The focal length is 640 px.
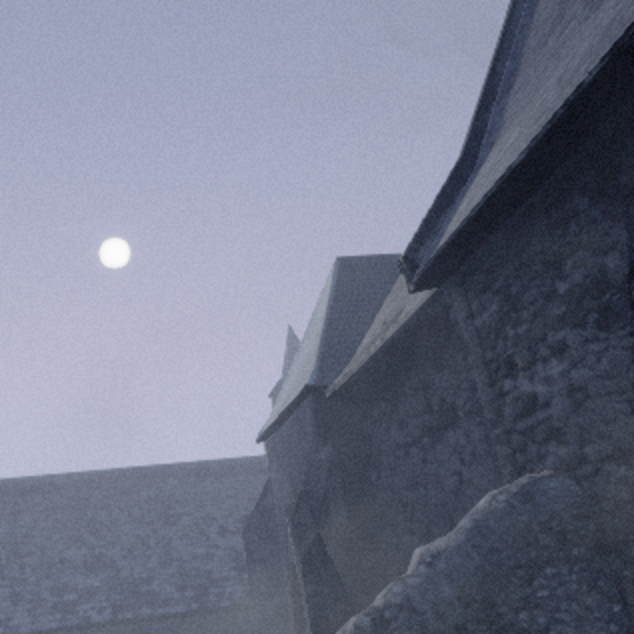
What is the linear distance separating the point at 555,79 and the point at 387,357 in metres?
6.54

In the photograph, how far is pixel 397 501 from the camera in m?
12.1

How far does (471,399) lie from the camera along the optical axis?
908 cm

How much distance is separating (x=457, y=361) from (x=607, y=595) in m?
3.86

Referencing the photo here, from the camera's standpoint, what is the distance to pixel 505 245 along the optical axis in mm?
6588

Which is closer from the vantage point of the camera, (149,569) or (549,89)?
(549,89)

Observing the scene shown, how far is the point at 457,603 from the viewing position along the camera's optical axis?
221 inches

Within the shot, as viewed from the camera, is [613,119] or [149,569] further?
[149,569]

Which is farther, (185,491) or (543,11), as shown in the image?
(185,491)

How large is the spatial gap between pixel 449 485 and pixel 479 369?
3162 mm

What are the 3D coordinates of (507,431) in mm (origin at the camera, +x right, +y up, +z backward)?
(1809, -1033, -7055)

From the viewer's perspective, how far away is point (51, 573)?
27.5 meters

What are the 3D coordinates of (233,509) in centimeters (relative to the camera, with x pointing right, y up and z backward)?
(-425, -869, -3208)

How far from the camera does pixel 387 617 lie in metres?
5.61

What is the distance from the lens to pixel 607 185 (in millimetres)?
5143

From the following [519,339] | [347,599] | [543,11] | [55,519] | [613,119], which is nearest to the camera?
[613,119]

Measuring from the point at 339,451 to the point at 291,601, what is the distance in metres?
6.35

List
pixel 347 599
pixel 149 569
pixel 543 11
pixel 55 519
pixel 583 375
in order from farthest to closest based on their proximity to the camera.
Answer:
pixel 55 519
pixel 149 569
pixel 347 599
pixel 543 11
pixel 583 375

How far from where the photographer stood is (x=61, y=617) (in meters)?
25.7

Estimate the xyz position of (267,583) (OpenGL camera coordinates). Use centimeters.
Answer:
(-168, -748, -2039)

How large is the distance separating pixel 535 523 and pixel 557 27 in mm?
5224

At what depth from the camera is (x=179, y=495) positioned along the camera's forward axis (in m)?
32.6

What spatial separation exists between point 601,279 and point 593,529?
204cm
